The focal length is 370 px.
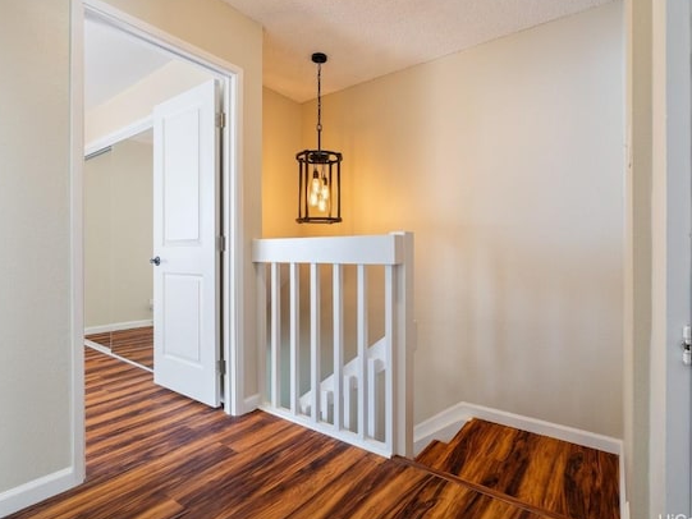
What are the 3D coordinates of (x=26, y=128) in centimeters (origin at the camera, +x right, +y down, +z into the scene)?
(-123, -51, 144)

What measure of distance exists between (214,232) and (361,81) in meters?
1.92

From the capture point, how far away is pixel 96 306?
3.62 metres

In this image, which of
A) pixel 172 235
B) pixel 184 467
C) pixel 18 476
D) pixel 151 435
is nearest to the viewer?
pixel 18 476

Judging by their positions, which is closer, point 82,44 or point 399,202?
point 82,44

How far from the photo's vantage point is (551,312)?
7.69ft

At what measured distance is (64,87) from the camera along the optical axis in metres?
1.53

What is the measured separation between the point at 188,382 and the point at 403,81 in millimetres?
2795

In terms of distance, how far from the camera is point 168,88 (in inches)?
116

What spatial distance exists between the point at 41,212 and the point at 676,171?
1995 mm

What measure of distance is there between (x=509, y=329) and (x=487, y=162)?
1171mm

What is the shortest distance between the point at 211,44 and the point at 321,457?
2.27 metres

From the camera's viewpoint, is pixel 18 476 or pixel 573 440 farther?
pixel 573 440

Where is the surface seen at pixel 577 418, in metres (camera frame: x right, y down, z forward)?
(1.44, 0.99, 2.26)

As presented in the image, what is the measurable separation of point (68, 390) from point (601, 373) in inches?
109

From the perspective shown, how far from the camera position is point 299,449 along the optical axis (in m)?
1.86

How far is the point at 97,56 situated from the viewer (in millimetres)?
2845

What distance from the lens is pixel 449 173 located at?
2759mm

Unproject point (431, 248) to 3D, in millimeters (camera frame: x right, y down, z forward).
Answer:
(671, -86, 2851)

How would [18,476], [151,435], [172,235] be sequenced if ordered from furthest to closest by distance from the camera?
[172,235]
[151,435]
[18,476]

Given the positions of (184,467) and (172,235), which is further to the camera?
(172,235)

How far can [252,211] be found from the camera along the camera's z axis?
2335 millimetres

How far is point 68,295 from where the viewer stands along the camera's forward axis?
1563mm
